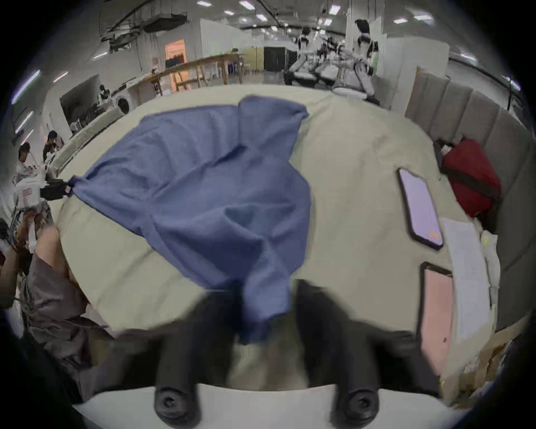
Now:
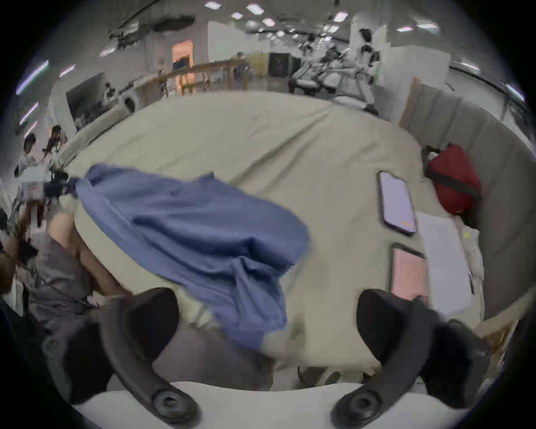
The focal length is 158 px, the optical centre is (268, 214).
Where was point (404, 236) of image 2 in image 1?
[432, 251]
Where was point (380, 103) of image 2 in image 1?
[380, 94]
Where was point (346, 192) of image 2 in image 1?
[367, 198]
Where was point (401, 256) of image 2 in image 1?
[431, 279]
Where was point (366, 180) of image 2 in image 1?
[385, 181]
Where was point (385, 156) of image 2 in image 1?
[400, 151]
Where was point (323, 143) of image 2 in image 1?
[331, 136]
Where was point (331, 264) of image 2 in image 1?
[353, 301]
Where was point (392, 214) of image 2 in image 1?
[418, 224]
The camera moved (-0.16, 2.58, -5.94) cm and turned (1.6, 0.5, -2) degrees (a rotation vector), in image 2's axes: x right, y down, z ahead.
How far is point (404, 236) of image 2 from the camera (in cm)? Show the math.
In image 1: (432, 251)
Lens distortion: too large to triangulate
Depth by eye: about 19.6 cm
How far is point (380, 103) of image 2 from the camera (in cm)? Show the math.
In image 1: (380, 94)
Lens distortion: too large to triangulate
Depth by eye: about 218.5 cm
